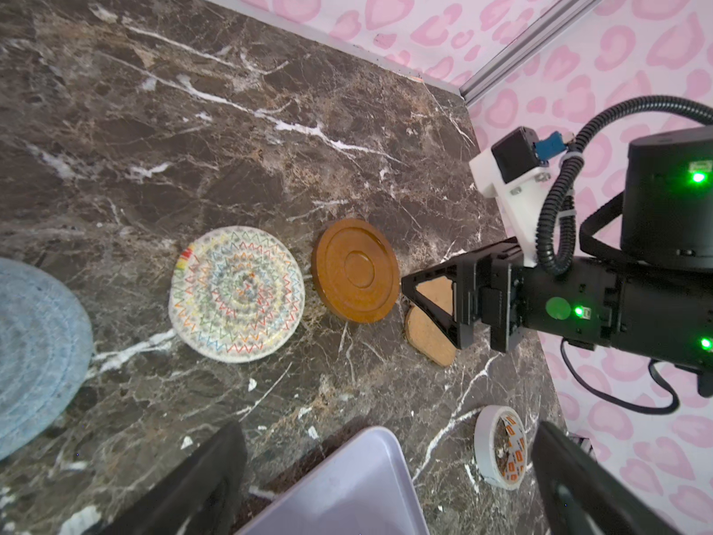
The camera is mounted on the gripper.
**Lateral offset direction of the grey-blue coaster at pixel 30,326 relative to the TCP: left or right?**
left

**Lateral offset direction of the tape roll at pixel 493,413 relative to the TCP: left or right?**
right

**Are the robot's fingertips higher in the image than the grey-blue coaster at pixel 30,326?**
no

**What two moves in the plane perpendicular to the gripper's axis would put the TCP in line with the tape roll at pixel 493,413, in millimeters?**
right: 148 mm, down: 256 mm

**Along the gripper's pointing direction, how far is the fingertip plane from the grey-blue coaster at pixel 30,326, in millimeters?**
80 mm

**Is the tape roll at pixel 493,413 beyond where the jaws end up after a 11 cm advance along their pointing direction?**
yes

